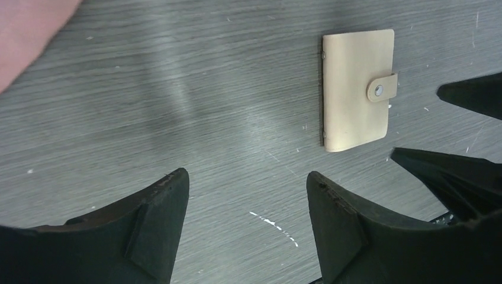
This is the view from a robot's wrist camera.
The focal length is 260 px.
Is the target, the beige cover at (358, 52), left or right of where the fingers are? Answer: right
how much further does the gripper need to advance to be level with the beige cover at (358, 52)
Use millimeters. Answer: 119
